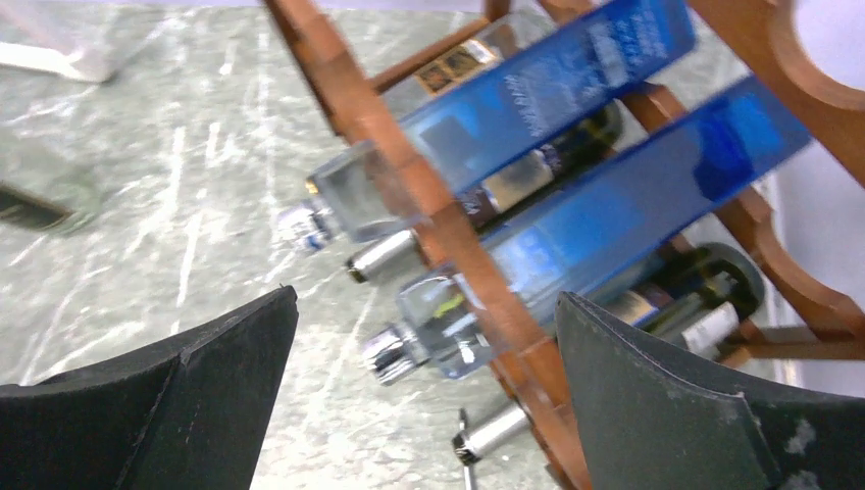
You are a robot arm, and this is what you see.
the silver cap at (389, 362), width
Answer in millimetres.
Around 25 millimetres, I'd say.
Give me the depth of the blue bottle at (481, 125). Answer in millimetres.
About 280 millimetres.
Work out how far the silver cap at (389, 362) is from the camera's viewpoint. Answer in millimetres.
255 millimetres or so.
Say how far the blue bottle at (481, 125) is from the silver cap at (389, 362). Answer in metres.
Roughly 0.156 metres in a straight line.
